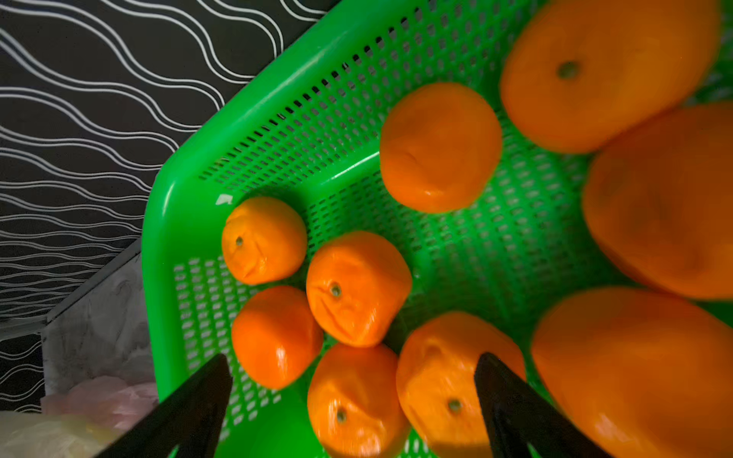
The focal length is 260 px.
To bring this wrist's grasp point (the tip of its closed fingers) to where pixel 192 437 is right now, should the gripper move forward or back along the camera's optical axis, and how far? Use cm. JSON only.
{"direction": "back", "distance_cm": 2.3}

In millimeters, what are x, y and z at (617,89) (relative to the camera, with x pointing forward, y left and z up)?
(111, -114, 54)

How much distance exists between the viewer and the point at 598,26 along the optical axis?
11.0 cm

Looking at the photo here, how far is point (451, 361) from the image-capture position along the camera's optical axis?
13.7 centimetres

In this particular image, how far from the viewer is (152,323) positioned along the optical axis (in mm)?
196

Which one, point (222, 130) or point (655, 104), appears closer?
point (655, 104)

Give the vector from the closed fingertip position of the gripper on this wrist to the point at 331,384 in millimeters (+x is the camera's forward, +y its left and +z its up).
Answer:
(72, 16, -47)

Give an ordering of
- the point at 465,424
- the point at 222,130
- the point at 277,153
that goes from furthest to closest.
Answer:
the point at 277,153 > the point at 222,130 > the point at 465,424

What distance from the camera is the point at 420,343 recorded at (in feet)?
0.498

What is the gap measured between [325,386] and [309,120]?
6.44 inches

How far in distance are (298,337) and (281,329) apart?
1.4 centimetres

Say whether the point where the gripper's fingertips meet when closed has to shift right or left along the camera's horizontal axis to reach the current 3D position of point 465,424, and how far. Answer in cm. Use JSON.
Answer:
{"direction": "right", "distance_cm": 5.8}

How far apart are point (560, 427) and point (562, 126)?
0.125 meters

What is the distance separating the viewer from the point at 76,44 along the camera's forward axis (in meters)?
0.185

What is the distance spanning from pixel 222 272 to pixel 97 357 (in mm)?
423

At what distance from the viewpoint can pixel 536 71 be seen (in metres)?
0.129

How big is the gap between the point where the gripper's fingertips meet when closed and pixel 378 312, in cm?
6.9

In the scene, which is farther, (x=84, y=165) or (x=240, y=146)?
(x=84, y=165)

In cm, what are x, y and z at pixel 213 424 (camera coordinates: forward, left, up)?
(8.0, 4.4, -5.9)

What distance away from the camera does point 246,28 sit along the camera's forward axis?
21.6cm

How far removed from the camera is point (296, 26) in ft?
0.750

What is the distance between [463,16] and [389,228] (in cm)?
13.1

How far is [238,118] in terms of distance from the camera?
15.7 cm

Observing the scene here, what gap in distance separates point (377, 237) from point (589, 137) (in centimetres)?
12.2

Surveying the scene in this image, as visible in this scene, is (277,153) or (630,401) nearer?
(630,401)

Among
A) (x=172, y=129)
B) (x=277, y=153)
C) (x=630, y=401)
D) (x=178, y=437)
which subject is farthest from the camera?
(x=172, y=129)

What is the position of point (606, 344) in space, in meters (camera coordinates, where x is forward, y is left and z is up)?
(0.107, -0.105, -0.047)
